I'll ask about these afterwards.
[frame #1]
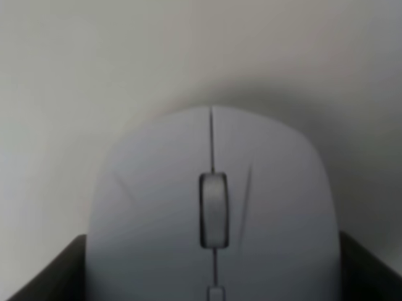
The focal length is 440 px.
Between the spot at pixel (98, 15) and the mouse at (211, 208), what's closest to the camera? mouse at (211, 208)
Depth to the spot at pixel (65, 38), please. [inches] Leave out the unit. 4.5
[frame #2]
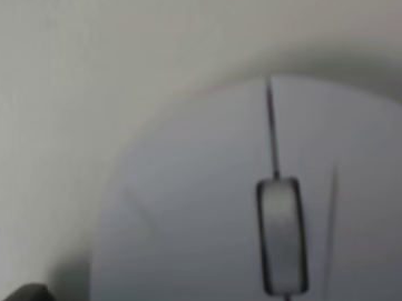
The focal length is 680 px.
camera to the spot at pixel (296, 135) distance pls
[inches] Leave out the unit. 3.9
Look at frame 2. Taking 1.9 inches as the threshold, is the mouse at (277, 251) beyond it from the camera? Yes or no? Yes
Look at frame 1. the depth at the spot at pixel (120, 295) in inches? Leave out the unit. 3.7
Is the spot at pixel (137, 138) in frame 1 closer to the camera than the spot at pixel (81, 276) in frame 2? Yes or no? Yes
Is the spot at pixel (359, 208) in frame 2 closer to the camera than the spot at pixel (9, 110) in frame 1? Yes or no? Yes
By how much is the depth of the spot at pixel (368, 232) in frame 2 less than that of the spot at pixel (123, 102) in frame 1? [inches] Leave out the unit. 0.9
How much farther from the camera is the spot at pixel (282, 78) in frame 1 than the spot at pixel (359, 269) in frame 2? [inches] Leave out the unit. 1.0
